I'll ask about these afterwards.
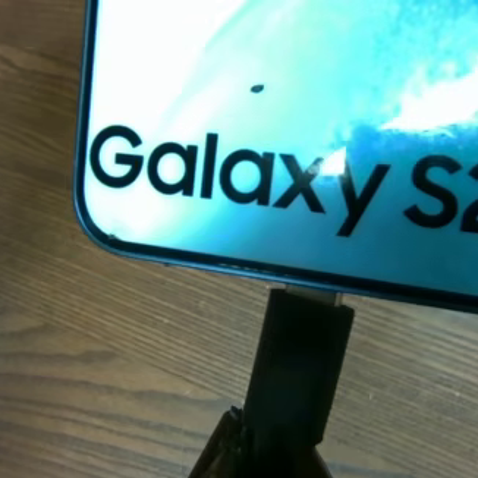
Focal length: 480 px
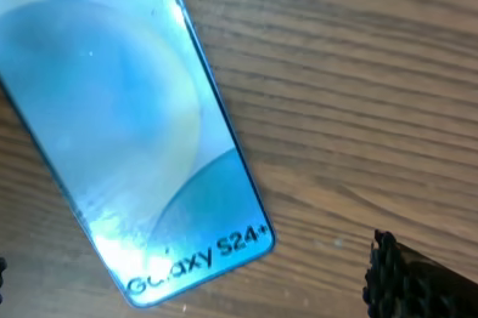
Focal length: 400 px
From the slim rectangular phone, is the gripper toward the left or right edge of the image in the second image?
Right

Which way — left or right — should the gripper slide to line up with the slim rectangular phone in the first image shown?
Right

